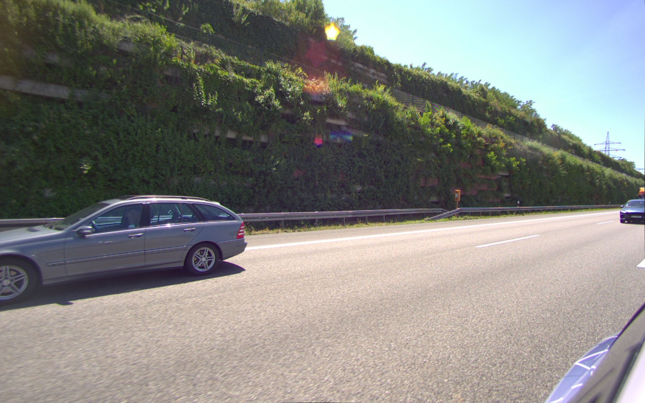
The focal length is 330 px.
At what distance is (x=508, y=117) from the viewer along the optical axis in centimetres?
5598

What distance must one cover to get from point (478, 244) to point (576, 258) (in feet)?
8.61

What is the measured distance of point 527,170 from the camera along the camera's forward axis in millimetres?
42773

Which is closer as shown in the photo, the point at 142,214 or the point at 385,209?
the point at 142,214

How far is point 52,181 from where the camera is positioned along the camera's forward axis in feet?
39.0

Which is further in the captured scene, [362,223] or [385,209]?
[385,209]

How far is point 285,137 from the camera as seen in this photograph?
1864 cm

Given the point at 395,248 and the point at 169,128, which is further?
the point at 169,128

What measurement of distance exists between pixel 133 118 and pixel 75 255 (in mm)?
10266

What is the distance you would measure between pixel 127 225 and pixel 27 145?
891 centimetres

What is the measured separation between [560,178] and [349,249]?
55933 mm

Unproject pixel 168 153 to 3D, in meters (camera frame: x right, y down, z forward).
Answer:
(-6.41, -1.82, 14.22)

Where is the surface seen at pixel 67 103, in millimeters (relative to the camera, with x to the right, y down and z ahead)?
(-9482, -3411, 12598)

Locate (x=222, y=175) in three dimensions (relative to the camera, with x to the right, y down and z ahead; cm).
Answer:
(-461, -104, 1611)

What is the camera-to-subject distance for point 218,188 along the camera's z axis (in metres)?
16.0

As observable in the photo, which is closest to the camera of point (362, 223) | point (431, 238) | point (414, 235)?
point (431, 238)

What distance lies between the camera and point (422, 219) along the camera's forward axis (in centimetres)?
2089

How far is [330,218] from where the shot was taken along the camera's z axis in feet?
63.9

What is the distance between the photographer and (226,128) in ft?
54.0

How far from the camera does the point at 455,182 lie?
98.6 feet

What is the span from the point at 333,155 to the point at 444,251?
1260 cm

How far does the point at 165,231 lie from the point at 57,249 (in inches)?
58.4

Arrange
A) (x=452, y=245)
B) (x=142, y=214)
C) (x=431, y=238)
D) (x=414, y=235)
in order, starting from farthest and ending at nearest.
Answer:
(x=414, y=235) > (x=431, y=238) > (x=452, y=245) > (x=142, y=214)
